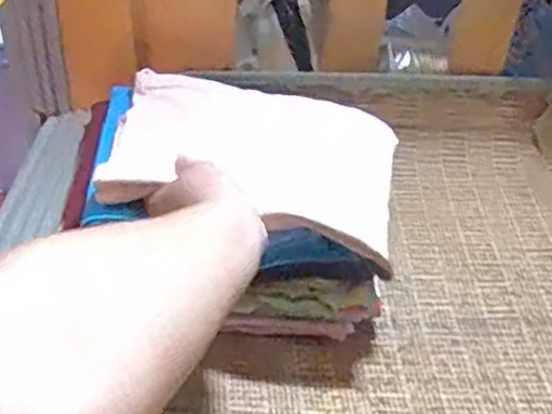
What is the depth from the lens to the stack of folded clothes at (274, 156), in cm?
61.6
